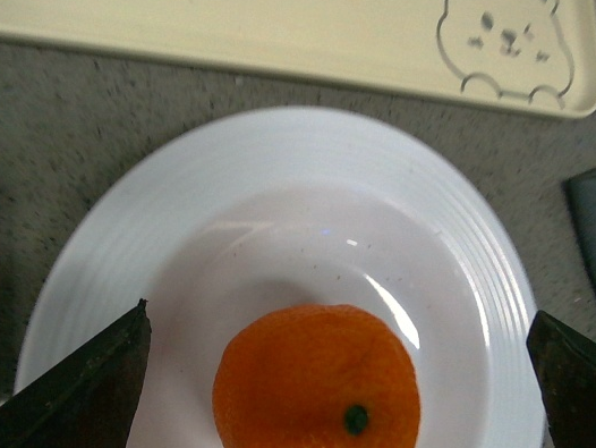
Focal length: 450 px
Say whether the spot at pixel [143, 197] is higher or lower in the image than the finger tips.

The spot at pixel [143, 197] is higher in the image.

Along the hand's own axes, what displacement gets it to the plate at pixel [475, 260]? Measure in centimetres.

You'd move 7.3cm right, 4.3cm down and 9.6cm forward.

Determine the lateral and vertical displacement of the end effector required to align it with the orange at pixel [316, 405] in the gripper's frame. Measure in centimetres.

It's 0.4cm left and 3.7cm down.

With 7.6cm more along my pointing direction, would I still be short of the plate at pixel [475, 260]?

yes

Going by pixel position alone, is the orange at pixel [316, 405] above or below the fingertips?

In the image, the orange at pixel [316, 405] is below the fingertips.

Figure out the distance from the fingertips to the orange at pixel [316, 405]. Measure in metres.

approx 0.039m

